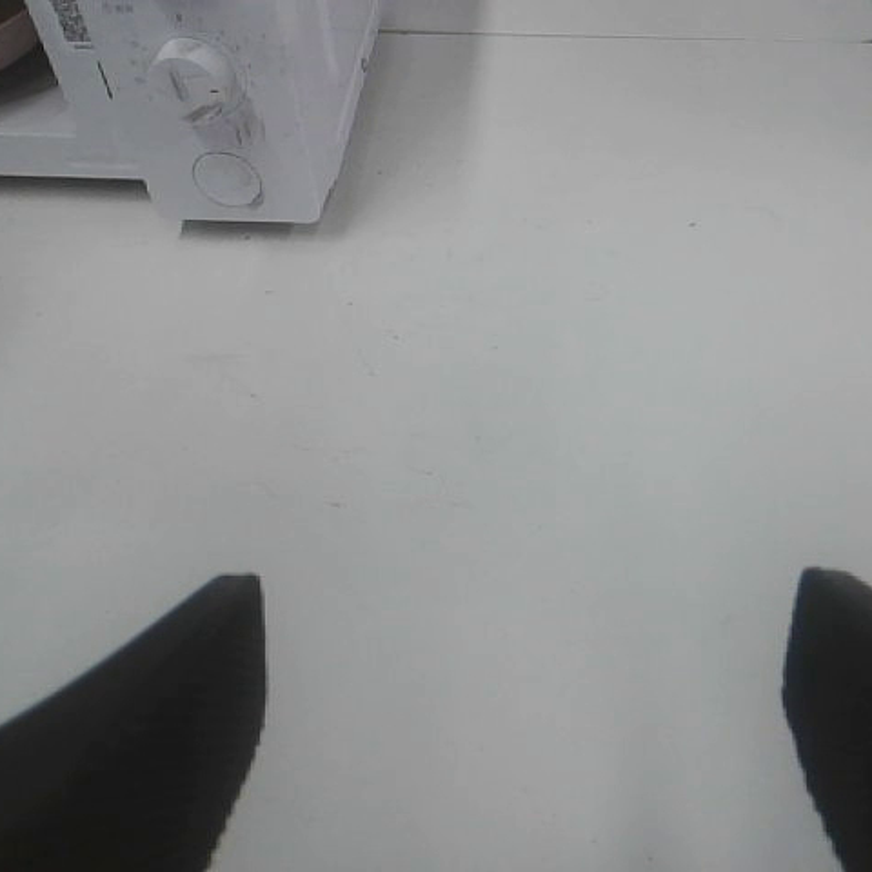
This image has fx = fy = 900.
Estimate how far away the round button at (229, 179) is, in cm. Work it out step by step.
Physical span ~ 3.7 cm
Edge pixels: (193, 179), (260, 179)
Span in the image = 260 - 193 = 67 px
Depth = focal length * physical span / span in the image = 900 * 3.7 / 67 = 49.7 cm
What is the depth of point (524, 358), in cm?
47.7
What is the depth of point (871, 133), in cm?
61.8
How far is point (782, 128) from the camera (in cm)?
62.2
